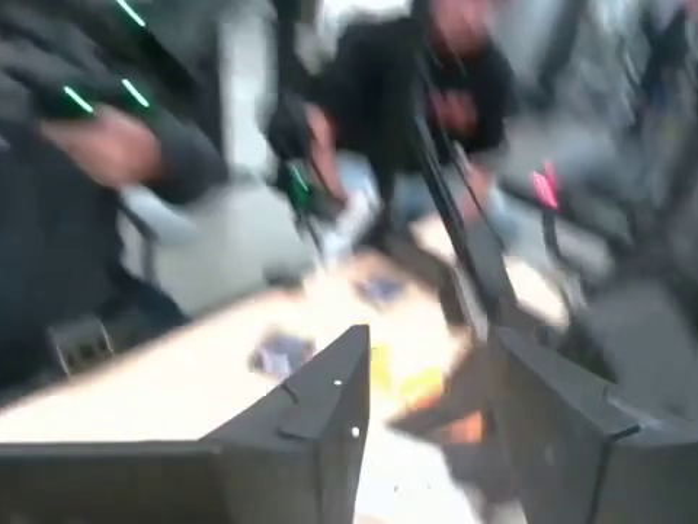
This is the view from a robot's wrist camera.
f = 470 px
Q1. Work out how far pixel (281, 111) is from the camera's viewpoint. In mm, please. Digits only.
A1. 842

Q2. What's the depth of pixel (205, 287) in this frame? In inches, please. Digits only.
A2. 74.2

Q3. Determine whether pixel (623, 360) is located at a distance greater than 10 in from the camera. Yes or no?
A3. no

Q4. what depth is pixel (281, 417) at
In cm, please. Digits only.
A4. 6.4

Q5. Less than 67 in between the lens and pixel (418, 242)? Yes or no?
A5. yes

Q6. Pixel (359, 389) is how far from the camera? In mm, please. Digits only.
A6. 81

